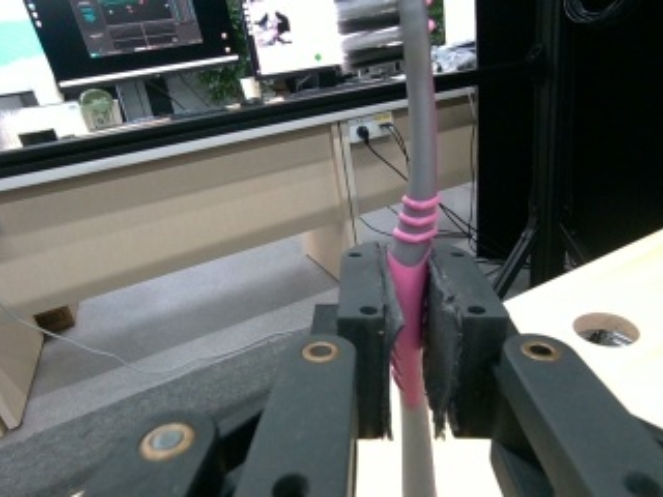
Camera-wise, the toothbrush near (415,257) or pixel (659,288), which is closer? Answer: toothbrush near (415,257)
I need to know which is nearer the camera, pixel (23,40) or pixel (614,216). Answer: pixel (614,216)
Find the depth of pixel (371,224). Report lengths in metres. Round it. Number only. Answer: 2.0
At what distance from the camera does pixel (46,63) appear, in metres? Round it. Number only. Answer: 1.5
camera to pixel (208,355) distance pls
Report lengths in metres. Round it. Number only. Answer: 1.5
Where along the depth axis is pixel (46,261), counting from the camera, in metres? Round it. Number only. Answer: 1.3
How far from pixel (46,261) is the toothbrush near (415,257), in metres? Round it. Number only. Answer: 1.4
